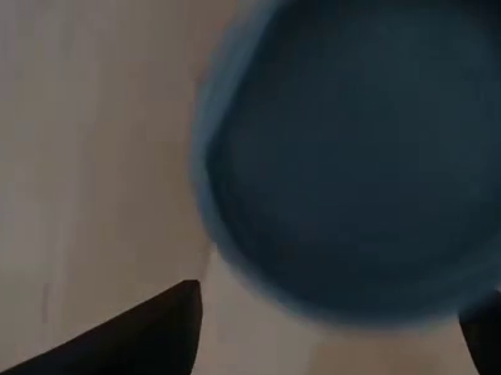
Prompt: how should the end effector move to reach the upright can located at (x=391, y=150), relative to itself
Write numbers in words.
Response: Seven millimetres right, forty-three millimetres up and eighteen millimetres back

